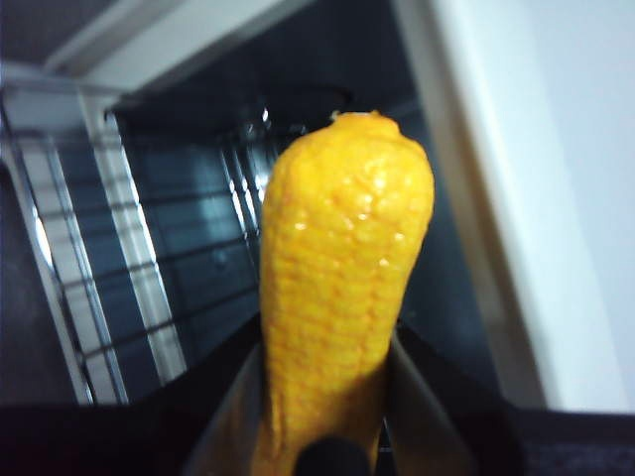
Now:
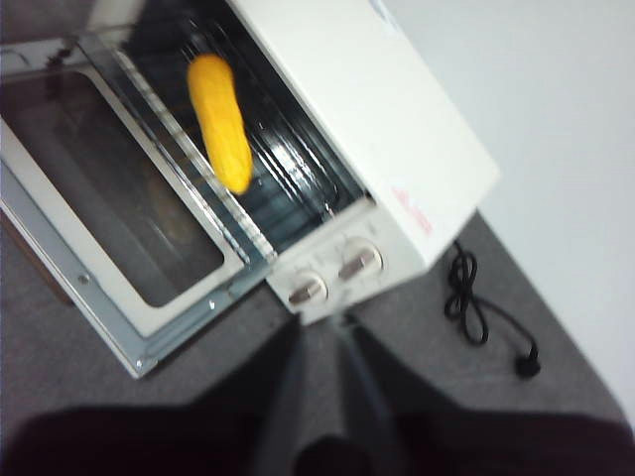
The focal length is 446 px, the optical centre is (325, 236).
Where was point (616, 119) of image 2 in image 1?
out of view
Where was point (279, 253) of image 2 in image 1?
out of view
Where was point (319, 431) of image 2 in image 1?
out of view
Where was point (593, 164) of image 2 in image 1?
out of view
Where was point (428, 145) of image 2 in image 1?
out of view
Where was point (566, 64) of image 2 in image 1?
out of view
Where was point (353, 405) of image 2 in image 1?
on the gripper
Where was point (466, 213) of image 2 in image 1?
out of view
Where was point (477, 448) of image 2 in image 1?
on the gripper
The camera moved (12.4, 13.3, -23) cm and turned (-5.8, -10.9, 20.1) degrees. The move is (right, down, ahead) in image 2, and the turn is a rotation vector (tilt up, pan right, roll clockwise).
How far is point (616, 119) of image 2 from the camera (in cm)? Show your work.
Same point in image 1: out of view, so can't triangulate
Estimated depth ~ 65.4 cm
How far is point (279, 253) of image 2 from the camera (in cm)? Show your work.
Same point in image 1: out of view, so can't triangulate
Estimated depth ~ 43.7 cm
